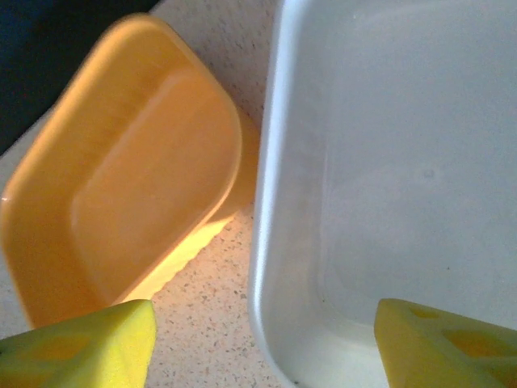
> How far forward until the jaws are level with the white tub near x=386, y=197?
About 11.3cm.
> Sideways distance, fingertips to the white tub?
7.9cm right.
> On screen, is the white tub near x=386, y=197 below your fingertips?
No.
